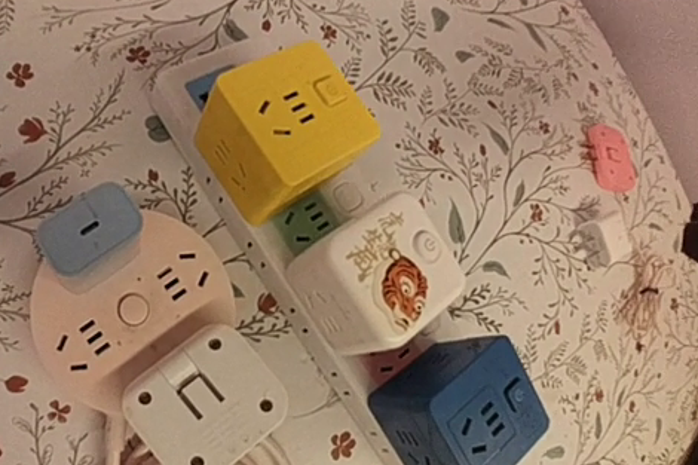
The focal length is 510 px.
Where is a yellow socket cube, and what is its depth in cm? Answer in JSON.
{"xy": [284, 122], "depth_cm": 20.8}
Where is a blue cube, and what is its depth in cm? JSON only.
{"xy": [462, 413], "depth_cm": 21.4}
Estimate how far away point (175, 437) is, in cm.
20.5
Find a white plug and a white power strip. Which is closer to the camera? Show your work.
White plug: at (205, 406), depth ≈ 21.3 cm
White power strip: at (349, 196), depth ≈ 28.1 cm
Comparison: 21.3 < 28.1
Closer: white plug
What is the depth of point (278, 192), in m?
0.213
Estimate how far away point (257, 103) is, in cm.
20.6
